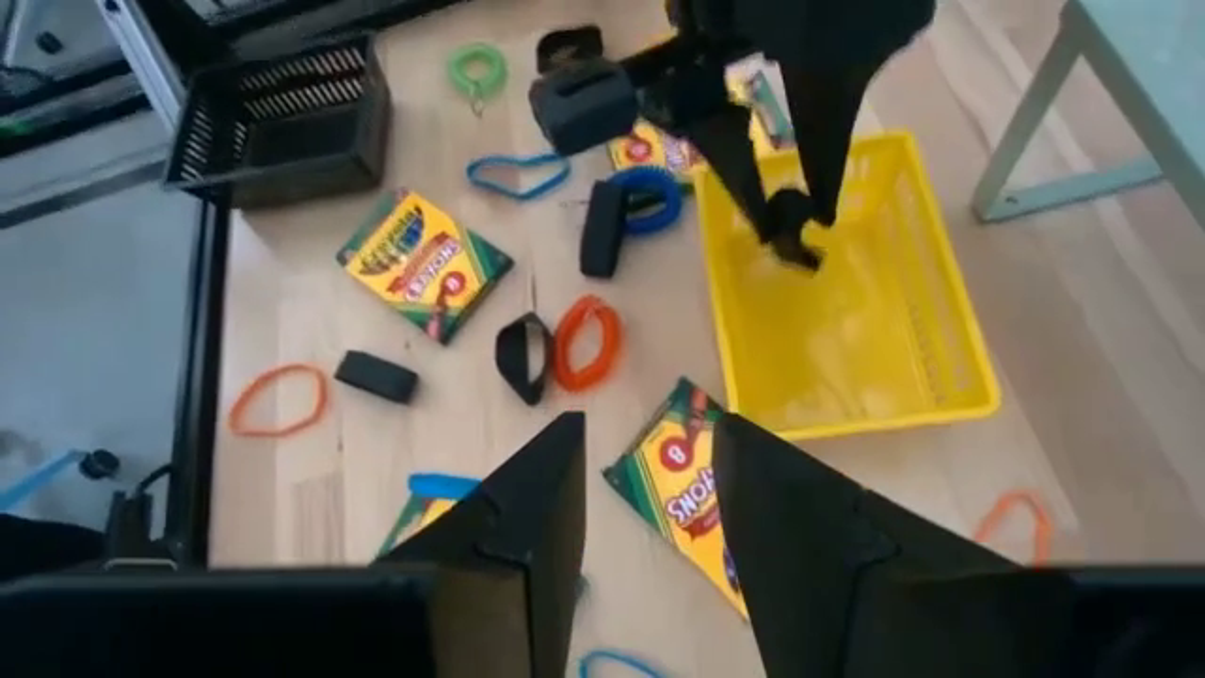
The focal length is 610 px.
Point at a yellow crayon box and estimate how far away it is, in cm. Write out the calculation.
Position in the image: (424, 262)
Edge pixels: (390, 303), (453, 223)
Span in pixels = √((453 − 390)² + (303 − 223)²) = 102 px
True span ≈ 6.8 cm
Depth = focal length × true span / span in pixels = 610 × 6.8 / 102 = 40.7 cm
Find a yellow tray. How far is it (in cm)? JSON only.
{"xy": [851, 341], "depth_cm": 33.4}
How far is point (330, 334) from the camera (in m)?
0.414
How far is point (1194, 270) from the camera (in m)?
0.313
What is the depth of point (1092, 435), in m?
0.295
